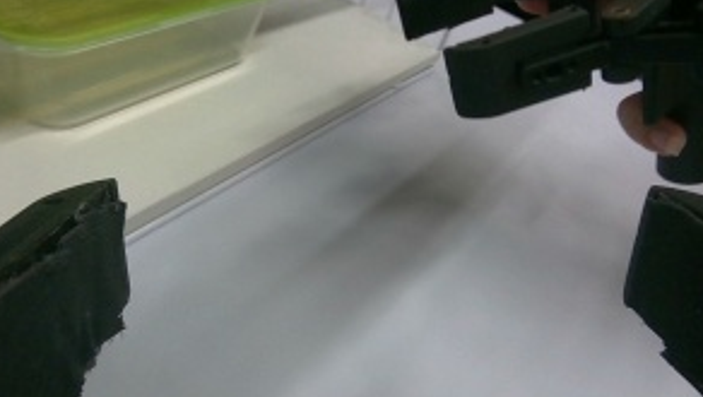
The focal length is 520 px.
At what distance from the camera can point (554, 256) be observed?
0.890ft

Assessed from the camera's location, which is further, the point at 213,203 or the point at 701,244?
the point at 213,203

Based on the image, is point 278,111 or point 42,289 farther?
point 278,111

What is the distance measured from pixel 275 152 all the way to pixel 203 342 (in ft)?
0.354

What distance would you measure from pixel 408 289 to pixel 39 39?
17.2cm

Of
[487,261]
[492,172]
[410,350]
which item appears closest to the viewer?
[410,350]

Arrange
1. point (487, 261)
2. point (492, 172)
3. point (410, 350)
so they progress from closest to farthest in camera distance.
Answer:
point (410, 350), point (487, 261), point (492, 172)

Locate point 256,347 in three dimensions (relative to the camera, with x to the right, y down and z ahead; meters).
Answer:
(-0.035, 0.054, 0.189)

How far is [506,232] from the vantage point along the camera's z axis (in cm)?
27.4

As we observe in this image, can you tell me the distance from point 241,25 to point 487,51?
15.8cm

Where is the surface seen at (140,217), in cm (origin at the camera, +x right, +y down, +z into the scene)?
(-8.3, 0.8, 20.2)

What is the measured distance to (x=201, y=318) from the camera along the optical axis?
191 mm

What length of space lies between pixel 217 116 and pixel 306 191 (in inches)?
2.25

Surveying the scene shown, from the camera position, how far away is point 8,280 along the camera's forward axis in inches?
2.35

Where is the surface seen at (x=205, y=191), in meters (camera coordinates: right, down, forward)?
(-0.065, -0.003, 0.230)

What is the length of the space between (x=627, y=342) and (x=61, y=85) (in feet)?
0.872

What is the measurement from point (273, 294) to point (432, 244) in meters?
0.085

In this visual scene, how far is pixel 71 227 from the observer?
7.2 cm

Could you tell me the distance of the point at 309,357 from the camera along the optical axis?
192mm

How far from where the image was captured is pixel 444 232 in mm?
261

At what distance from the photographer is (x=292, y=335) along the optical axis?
0.197 meters

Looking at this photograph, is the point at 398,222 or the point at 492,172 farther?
the point at 492,172

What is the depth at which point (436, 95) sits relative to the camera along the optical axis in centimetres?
35.8
